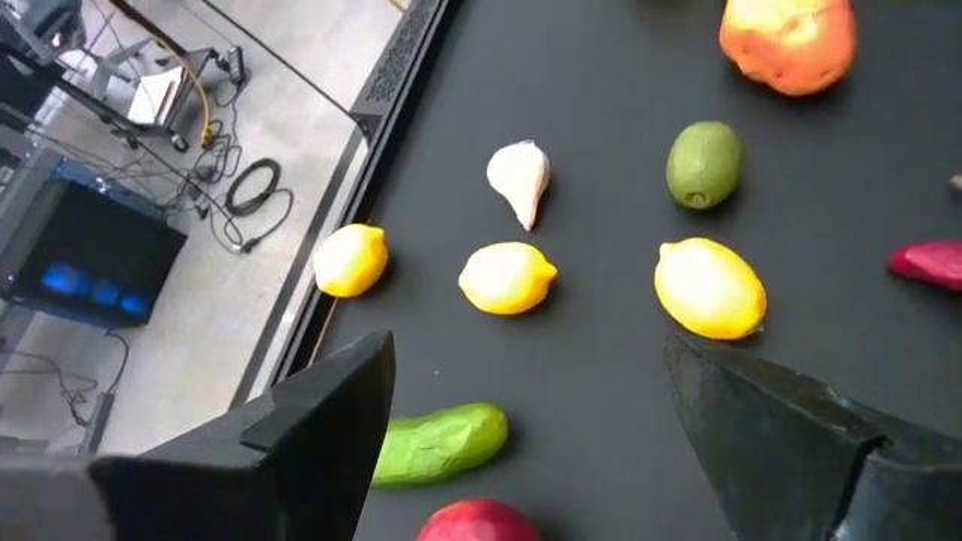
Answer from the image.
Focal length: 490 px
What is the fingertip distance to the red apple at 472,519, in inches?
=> 7.2 inches.
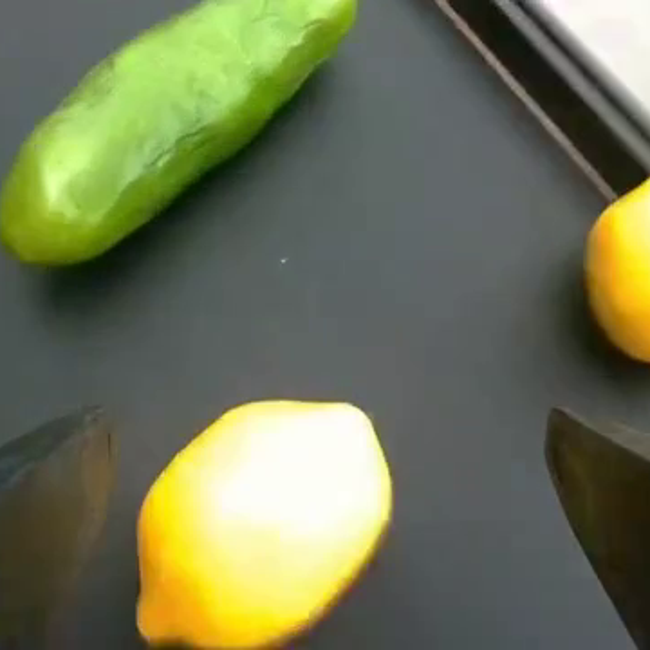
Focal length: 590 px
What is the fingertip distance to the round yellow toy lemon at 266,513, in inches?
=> 1.2 inches.
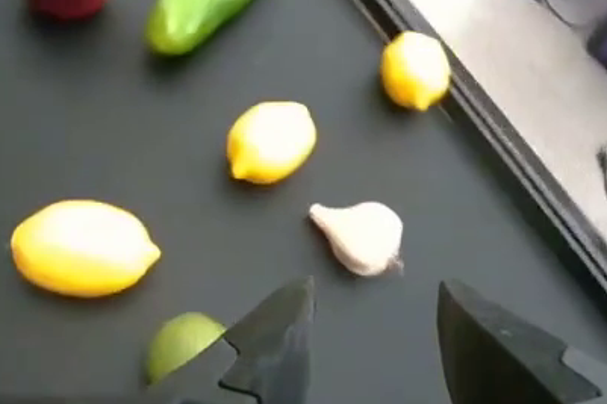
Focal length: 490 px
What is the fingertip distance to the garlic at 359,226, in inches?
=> 8.4 inches.
